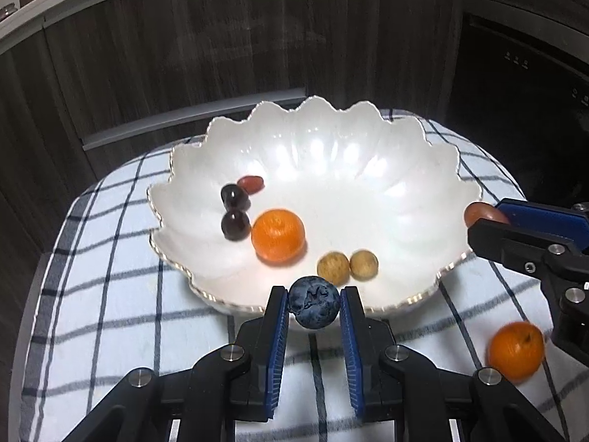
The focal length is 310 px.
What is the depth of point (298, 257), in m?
0.263
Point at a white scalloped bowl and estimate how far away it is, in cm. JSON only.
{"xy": [367, 177], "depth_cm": 33.8}
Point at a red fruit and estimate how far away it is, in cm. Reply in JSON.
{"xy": [251, 184], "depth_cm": 31.7}
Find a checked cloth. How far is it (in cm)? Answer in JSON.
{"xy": [118, 327], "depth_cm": 21.2}
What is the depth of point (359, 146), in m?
0.348
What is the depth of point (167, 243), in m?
0.209
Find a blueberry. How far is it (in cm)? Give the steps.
Position in the image: (315, 301)
Endpoints: (298, 279), (330, 323)
Apparent span = √((330 - 298)² + (323 - 279)²) = 54 px
Real span ≈ 2.2 cm
Distance from the camera = focal length · real span / apparent span = 310 · 2.2 / 54 = 12.6 cm
